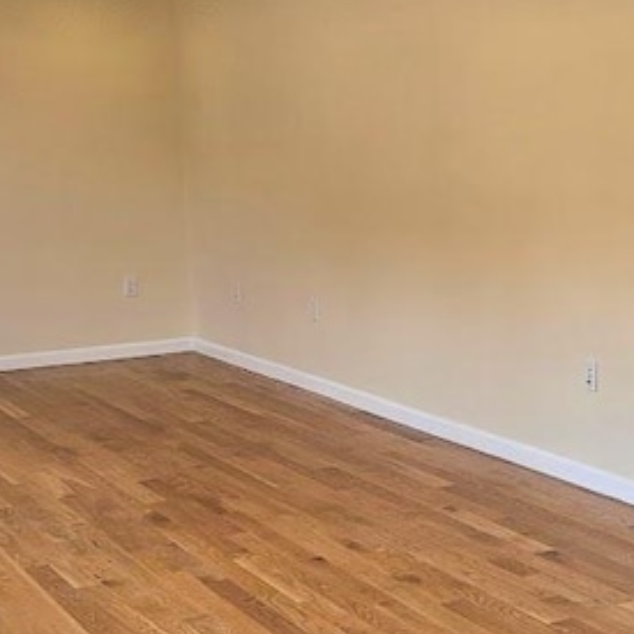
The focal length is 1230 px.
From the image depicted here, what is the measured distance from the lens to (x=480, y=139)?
16.5 ft

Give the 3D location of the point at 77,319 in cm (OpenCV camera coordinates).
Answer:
(-144, 2, 759)

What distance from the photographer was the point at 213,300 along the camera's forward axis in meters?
7.64

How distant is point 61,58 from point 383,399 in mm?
2981

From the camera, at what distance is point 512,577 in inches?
145

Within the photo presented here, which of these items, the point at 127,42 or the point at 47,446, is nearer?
the point at 47,446

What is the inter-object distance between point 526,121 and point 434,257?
871 mm

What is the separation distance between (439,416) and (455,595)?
197 centimetres

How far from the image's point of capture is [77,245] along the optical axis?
754cm

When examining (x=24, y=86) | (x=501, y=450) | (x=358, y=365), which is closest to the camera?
(x=501, y=450)

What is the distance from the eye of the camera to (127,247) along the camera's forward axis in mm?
7686

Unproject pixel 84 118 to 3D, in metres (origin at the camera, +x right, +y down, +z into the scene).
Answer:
(-1.36, -1.16, 7.46)

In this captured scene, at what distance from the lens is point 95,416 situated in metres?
6.12

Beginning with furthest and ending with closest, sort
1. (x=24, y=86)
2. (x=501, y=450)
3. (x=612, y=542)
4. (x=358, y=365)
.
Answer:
(x=24, y=86)
(x=358, y=365)
(x=501, y=450)
(x=612, y=542)

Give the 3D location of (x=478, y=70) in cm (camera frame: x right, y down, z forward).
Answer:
(66, -100, 501)

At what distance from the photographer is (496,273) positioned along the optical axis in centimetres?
502

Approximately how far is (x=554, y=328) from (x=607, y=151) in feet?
2.41

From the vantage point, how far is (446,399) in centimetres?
543

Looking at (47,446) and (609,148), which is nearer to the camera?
(609,148)

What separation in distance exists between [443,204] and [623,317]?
3.95 ft

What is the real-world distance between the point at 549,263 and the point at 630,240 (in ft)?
1.53

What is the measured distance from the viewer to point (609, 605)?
135 inches
